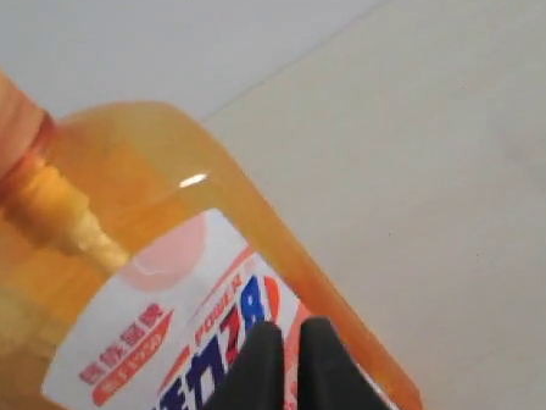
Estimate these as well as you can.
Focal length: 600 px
[INFO] spatial distance the spot at x=96, y=408 to the spot at x=189, y=384 (millimetres): 25
[INFO] spatial distance the spot at x=508, y=175 to the spot at x=514, y=142 (millimetres): 26
[INFO] spatial distance the spot at x=271, y=12 to the spot at x=73, y=138 (millimetres): 389
[INFO] more remote of the spot at x=514, y=142 and the spot at x=189, y=384: spot at x=514, y=142
[INFO] depth reading for the spot at x=73, y=138 (millimetres): 154
